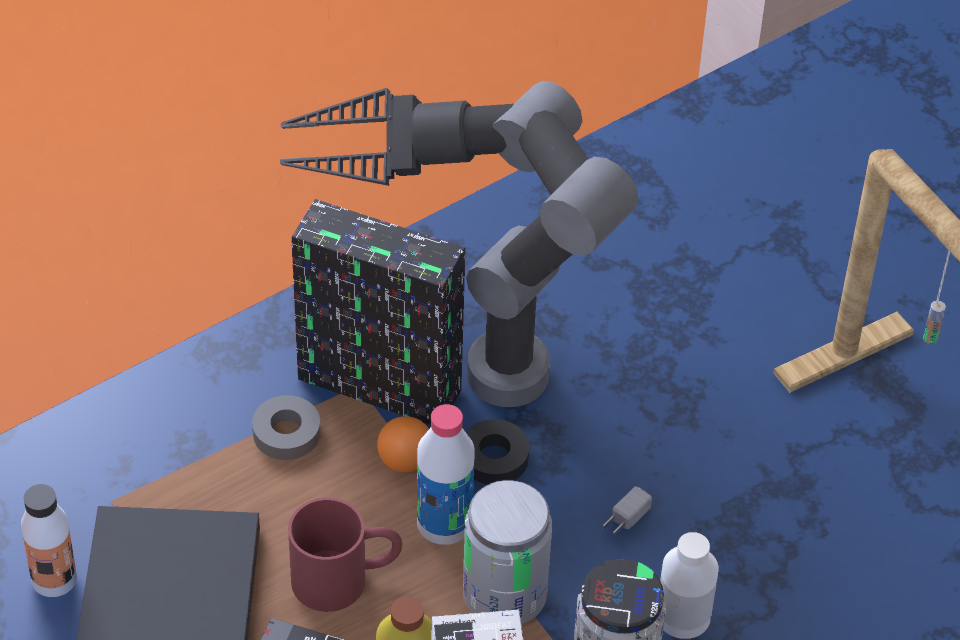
Prompt: Which is closer to the camera if you compare the bottle at 47,542 and the spot at 346,82? Return JSON.
Response: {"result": "bottle at 47,542"}

Prompt: Report the depth value at the spot at 411,236. Report lengths in cm. Return JSON.
Response: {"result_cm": 256}

Prompt: In this picture, how far from the camera is the jar at 620,603, in cm? Return JSON.
Response: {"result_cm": 237}

Prompt: Compare the depth of the spot at 86,598 and the spot at 385,125. Which is farther? Return JSON.
Response: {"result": "spot at 385,125"}

